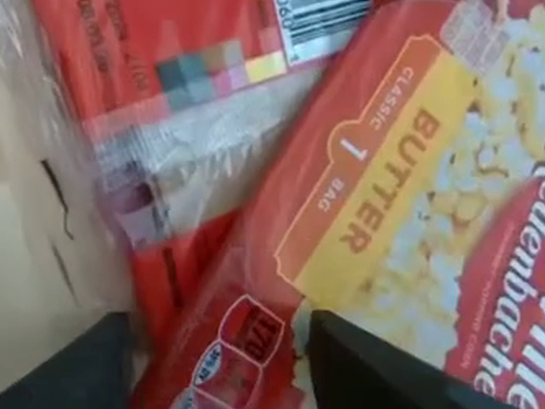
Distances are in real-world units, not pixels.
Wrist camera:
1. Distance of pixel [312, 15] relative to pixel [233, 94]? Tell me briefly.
Straight line: 0.027 m.
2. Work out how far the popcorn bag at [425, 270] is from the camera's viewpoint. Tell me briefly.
0.118 m.
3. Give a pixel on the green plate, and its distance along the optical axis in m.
I can't find the green plate in this picture.
